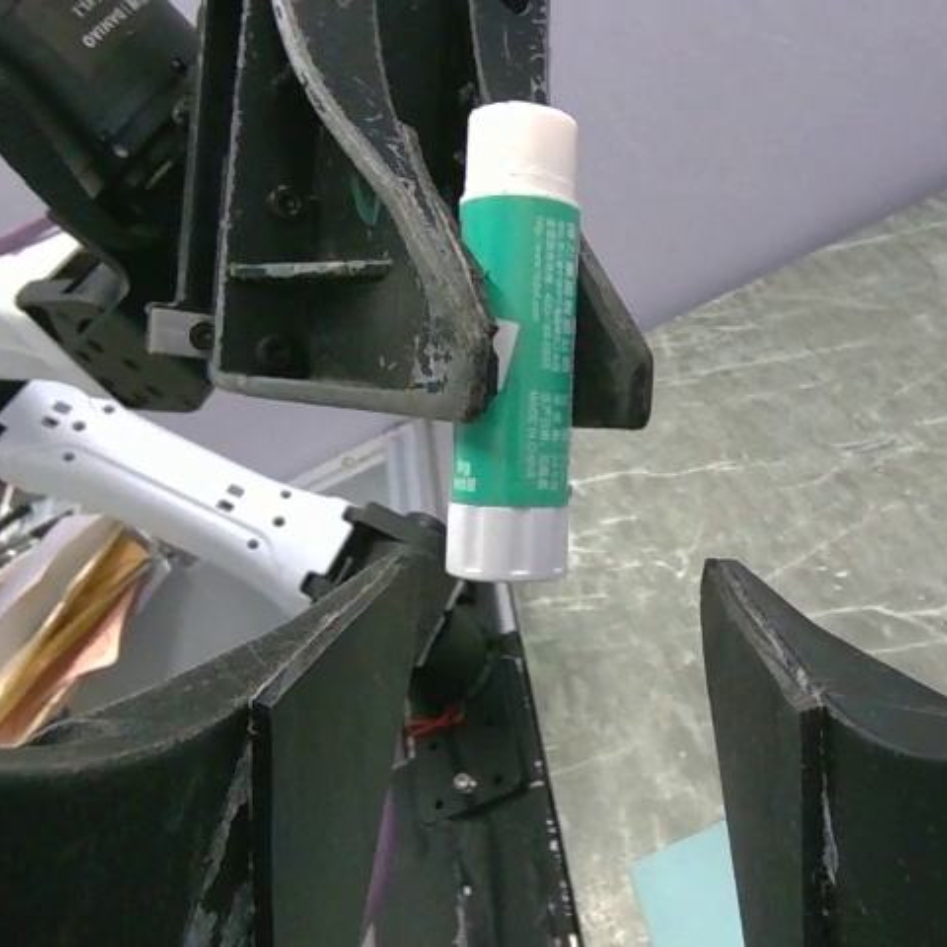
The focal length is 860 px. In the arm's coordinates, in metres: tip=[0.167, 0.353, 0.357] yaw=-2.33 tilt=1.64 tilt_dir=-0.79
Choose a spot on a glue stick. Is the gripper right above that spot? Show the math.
Glue stick: pixel (506, 541)
Where the gripper would land: (560, 577)
Gap right in the picture ≈ 0.000 m
Gap up in the picture ≈ -0.009 m (measured in the arm's xy plane; from this camera angle, the point appears above the landing spot)
Picture right, in the arm's axes = (cos(yaw), sin(yaw)) = (cos(-2.33), sin(-2.33)) = (-0.688, -0.725)
Picture up, in the arm's axes = (-sin(yaw), cos(yaw)) = (0.725, -0.688)
Move = gap right × picture right + gap up × picture up = 0.000 × (-0.688, -0.725) + (-0.009) × (0.725, -0.688) = (-0.007, 0.006) m
Goal = tip + move = (0.167, 0.353) + (-0.007, 0.006) = (0.160, 0.359) m
Distance to move = √((-0.007)² + 0.006²) = 0.009 m
Lined up (within 0.02 m)? 0.009 < 0.02, so yes
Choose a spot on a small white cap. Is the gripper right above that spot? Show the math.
Small white cap: pixel (523, 133)
Where the gripper would land: (560, 577)
Gap right in the picture ≈ 0.019 m (measured in the arm's xy plane; from this camera angle, the point appears left of the landing spot)
Gap up in the picture ≈ 0.036 m
Picture right, in the arm's axes = (cos(yaw), sin(yaw)) = (cos(-2.33), sin(-2.33)) = (-0.688, -0.725)
Picture up, in the arm's axes = (-sin(yaw), cos(yaw)) = (0.725, -0.688)
Move = gap right × picture right + gap up × picture up = 0.019 × (-0.688, -0.725) + 0.036 × (0.725, -0.688) = (0.013, -0.039) m
Goal = tip + move = (0.167, 0.353) + (0.013, -0.039) = (0.180, 0.314) m
Distance to move = √(0.013² + (-0.039)²) = 0.041 m
Lined up (within 0.02 m)? 0.041 ≥ 0.02, so no
